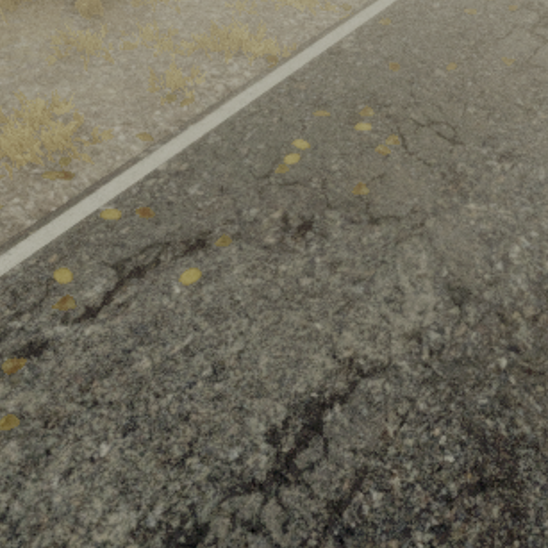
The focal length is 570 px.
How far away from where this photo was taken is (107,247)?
4389 millimetres

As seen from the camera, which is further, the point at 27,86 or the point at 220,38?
the point at 220,38

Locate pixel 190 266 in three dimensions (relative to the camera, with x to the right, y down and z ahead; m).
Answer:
(-0.57, -0.04, 4.24)

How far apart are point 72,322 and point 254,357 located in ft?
4.04

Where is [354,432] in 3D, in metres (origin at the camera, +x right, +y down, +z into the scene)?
(0.51, 0.97, 3.39)

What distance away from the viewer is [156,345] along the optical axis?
12.6 feet

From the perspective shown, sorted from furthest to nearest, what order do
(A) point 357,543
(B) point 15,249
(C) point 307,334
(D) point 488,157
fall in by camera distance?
(D) point 488,157
(B) point 15,249
(C) point 307,334
(A) point 357,543

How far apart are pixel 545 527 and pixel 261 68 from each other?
4.89 m

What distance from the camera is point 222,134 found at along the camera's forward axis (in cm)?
519

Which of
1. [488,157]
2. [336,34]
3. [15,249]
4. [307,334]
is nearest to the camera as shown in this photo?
[307,334]

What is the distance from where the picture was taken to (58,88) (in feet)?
19.0

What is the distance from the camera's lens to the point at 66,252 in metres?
4.37

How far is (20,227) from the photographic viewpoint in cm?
469

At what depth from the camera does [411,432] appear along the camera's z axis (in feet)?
11.1

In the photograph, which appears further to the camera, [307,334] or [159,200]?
[159,200]

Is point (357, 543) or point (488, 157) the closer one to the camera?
point (357, 543)

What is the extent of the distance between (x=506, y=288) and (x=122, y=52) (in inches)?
177

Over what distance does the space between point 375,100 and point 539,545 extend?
13.3 feet

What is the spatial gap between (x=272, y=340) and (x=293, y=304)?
0.33 meters

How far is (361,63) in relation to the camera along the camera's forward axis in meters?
5.87

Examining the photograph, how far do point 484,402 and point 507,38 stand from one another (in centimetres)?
451

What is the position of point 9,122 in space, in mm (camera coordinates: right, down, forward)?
(-2222, -1287, 5392)

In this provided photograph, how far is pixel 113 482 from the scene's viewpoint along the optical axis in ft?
10.7
